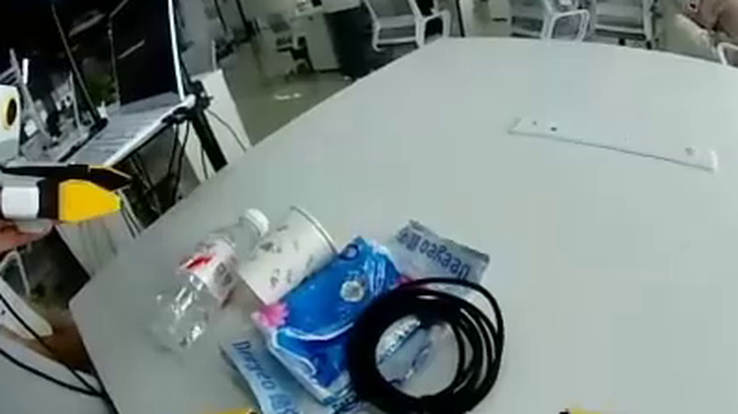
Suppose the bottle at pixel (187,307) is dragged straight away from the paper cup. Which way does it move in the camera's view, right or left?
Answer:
left
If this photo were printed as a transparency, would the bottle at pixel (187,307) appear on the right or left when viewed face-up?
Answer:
left
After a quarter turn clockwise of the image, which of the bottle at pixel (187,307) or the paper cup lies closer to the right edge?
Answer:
the paper cup
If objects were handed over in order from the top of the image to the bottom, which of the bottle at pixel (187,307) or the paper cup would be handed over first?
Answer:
the paper cup
